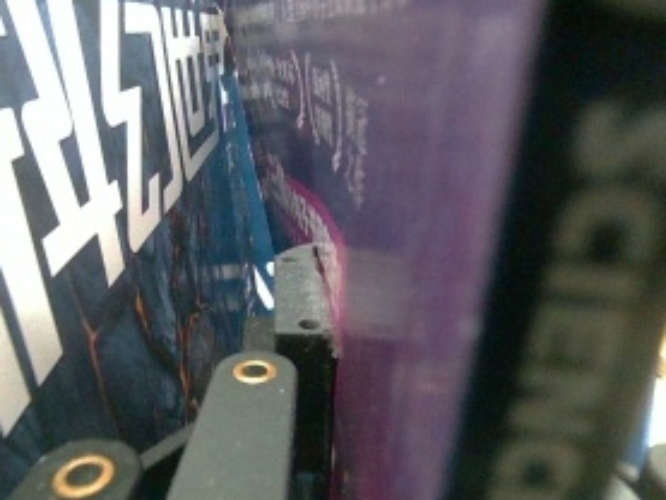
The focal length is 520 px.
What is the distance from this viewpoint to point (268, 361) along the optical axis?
0.077m

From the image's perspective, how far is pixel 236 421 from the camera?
64 mm

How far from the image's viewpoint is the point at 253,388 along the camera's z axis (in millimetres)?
71

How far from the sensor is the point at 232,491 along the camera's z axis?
53mm

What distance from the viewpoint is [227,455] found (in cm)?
5.8

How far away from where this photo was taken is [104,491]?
5.5cm

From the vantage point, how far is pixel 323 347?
8.7cm
